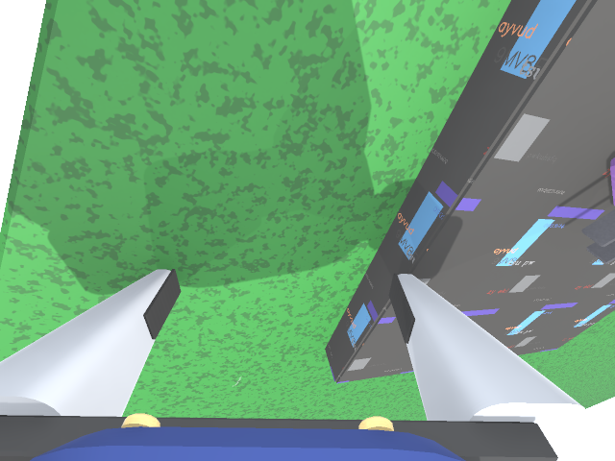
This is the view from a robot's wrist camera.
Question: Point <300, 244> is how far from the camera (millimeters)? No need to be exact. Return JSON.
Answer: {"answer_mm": 101}

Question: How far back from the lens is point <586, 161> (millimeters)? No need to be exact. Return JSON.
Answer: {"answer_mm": 79}

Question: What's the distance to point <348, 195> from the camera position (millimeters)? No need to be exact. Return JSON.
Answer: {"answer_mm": 92}

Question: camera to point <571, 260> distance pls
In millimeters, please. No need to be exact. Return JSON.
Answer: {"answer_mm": 116}

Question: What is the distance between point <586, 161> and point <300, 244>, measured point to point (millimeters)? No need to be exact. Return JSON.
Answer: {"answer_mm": 84}

